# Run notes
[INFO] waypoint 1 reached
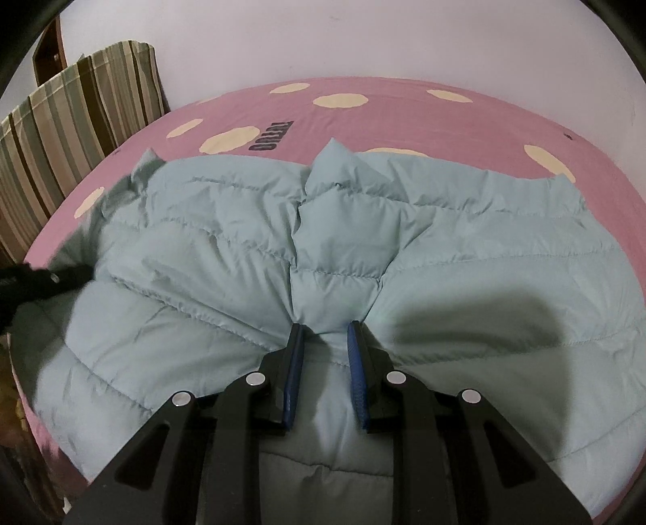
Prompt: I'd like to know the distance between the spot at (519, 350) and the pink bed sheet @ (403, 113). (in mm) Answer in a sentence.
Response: Measured in 3D, the distance from the spot at (519, 350) to the pink bed sheet @ (403, 113) is 371 millimeters.

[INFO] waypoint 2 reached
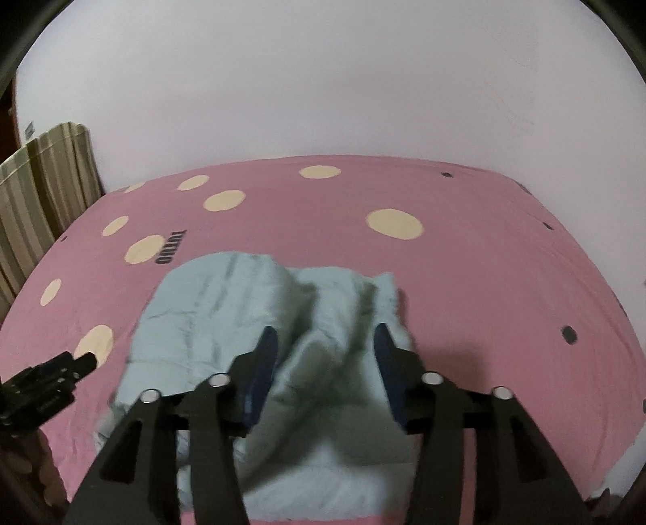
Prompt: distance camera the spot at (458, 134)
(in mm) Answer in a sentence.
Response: The camera sees the spot at (458, 134) at a depth of 565 millimeters.

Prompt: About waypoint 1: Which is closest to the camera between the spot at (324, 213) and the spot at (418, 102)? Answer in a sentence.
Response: Comparing how far the spot at (324, 213) and the spot at (418, 102) are from the camera, the nearer is the spot at (324, 213).

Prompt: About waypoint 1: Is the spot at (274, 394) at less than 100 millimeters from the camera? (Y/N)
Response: Y

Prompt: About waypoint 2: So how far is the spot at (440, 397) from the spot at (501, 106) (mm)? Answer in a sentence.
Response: The distance separating the spot at (440, 397) and the spot at (501, 106) is roughly 831 millimeters.

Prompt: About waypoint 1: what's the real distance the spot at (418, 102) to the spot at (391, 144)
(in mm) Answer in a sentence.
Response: The distance of the spot at (418, 102) from the spot at (391, 144) is about 213 millimeters.

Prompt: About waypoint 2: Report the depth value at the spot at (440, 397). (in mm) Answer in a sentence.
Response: The spot at (440, 397) is at a depth of 64 millimeters.

